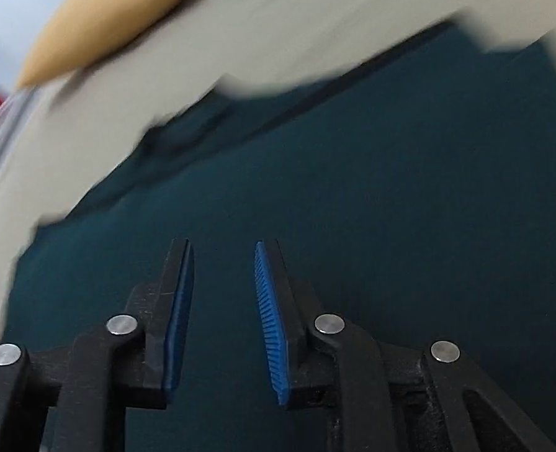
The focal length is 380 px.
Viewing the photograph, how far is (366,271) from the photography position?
17.5cm

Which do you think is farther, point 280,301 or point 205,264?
point 205,264

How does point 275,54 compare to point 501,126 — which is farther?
point 275,54

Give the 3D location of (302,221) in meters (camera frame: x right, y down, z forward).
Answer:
(0.013, -0.002, 0.209)

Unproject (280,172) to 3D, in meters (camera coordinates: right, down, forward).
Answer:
(0.002, -0.033, 0.235)

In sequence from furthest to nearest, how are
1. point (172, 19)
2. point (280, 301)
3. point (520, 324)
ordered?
point (172, 19) > point (520, 324) > point (280, 301)

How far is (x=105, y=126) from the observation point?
1.527 feet

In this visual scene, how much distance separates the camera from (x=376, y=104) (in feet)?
0.695

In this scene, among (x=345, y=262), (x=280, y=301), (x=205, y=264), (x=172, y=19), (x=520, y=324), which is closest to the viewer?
(x=280, y=301)

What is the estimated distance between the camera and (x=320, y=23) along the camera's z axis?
0.282m

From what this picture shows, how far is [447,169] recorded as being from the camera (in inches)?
6.64

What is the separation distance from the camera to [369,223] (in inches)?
7.24

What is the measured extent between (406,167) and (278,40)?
193 mm

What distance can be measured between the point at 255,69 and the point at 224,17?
5.89 inches

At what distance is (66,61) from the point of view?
54.3cm

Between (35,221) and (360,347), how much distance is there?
1.810 ft

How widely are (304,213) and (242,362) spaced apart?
0.087 metres

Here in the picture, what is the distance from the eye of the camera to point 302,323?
3.41 inches

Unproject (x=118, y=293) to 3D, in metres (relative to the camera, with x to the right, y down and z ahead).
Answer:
(-0.124, 0.056, 0.281)

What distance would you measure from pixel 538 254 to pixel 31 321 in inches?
17.36

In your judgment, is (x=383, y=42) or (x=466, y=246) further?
(x=383, y=42)

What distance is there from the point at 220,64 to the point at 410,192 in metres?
0.255

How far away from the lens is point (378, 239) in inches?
6.99
